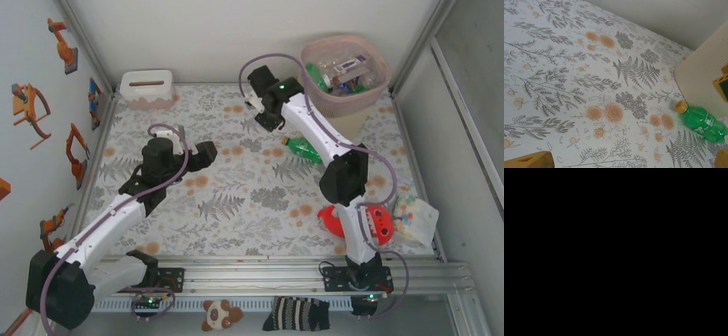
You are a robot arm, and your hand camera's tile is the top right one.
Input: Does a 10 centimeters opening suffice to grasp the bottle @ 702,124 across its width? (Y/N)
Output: Y.
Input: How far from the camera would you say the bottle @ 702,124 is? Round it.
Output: Approx. 16 inches.
